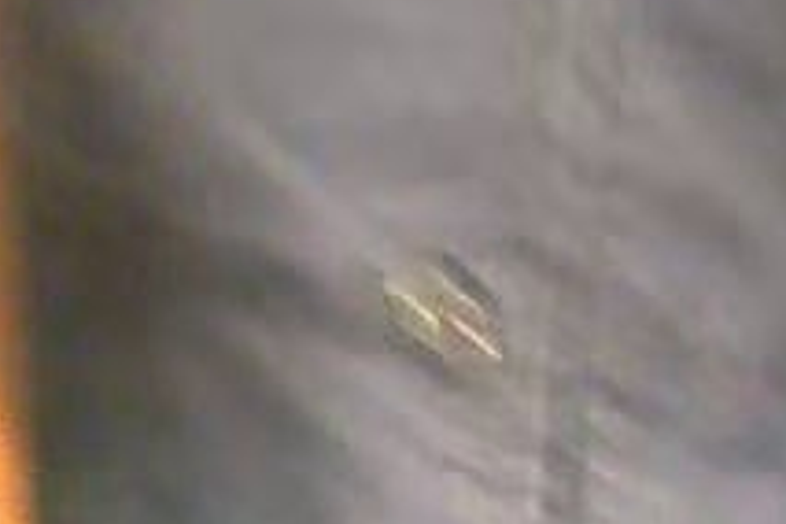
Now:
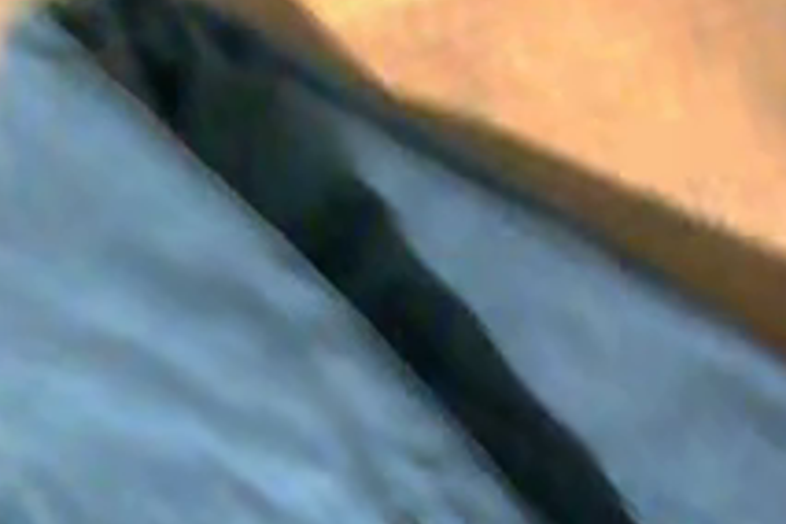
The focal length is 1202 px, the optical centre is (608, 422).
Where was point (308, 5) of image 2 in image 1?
out of view
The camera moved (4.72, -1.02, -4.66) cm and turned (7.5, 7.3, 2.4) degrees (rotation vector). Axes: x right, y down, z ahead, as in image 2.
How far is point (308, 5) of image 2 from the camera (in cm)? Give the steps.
Match in image 1: out of view, so can't triangulate
Depth ~ 23.9 cm
